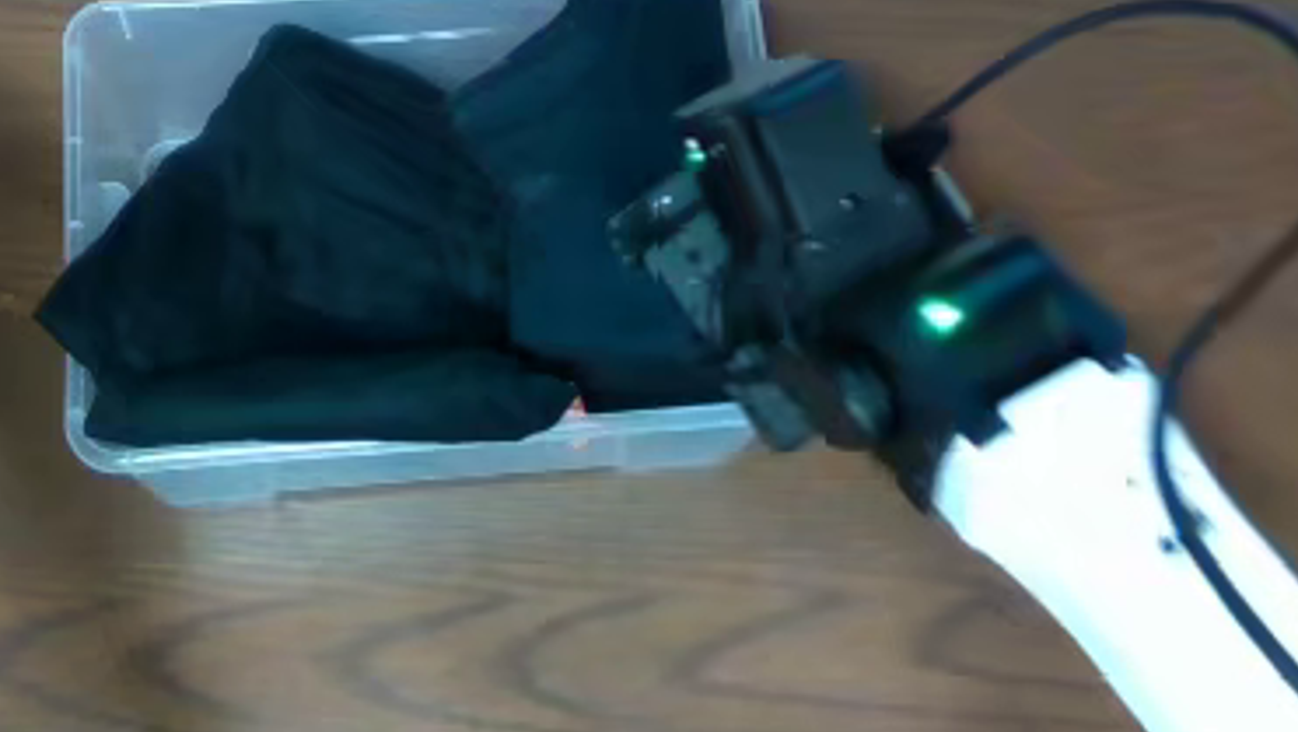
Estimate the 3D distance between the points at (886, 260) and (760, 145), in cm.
5.8
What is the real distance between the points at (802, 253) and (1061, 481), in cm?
11.8
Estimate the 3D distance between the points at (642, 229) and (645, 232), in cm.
0.2
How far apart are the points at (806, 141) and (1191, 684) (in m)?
0.21
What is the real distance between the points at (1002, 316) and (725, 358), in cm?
18.7
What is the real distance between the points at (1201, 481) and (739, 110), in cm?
18.8
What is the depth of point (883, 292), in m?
0.54
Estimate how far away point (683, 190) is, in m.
0.68
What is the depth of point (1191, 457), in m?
0.47
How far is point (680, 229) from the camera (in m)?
0.66
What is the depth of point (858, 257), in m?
0.54
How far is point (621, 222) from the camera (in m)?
0.68
